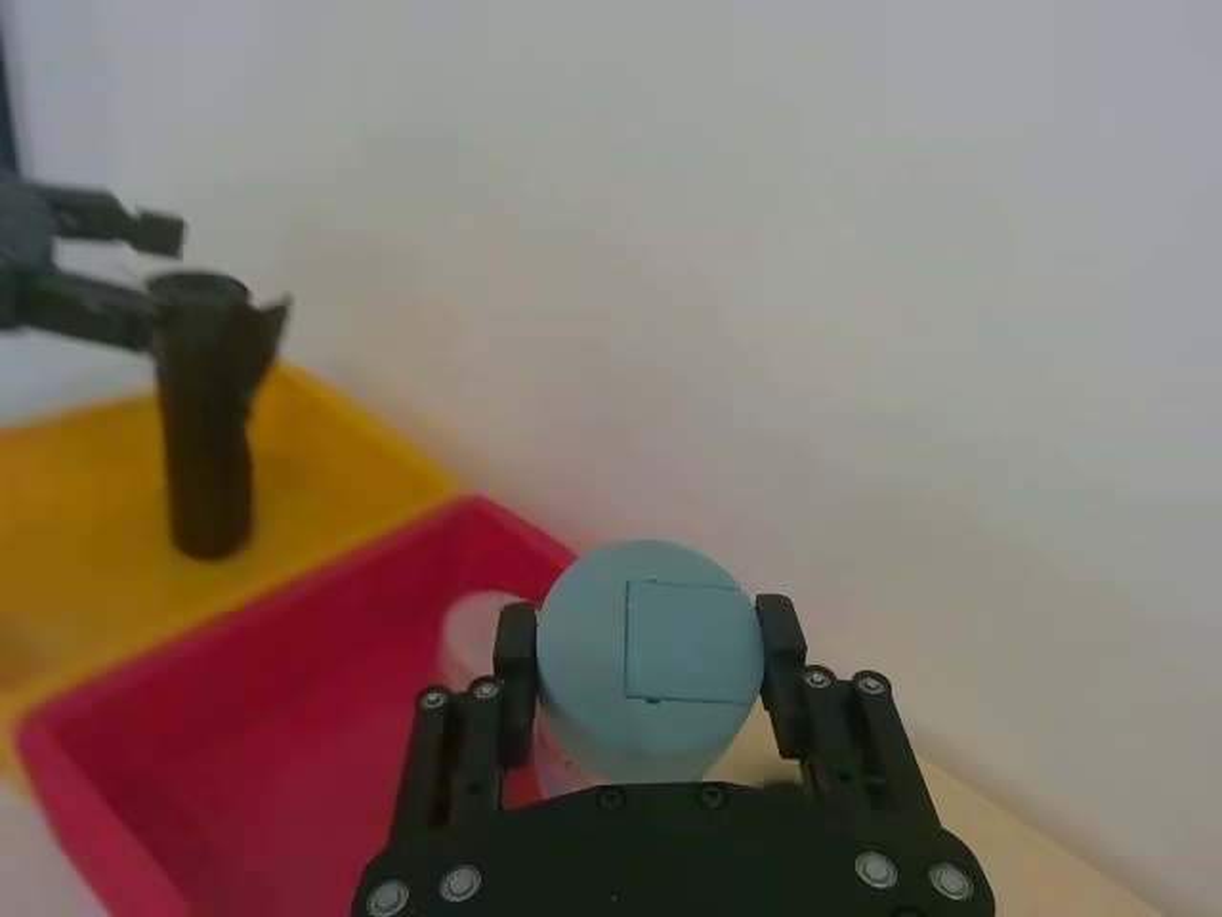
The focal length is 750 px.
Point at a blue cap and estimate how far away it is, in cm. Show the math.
Position in the image: (644, 648)
Opposite edges: (540, 666), (763, 656)
Apparent size = √((763 - 540)² + (666 - 656)²) = 223 px
True size ≈ 4.6 cm
Depth = focal length · true size / apparent size = 750 · 4.6 / 223 = 15.5 cm
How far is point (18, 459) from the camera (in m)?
0.406
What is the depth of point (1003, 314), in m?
0.299
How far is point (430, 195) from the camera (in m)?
0.468
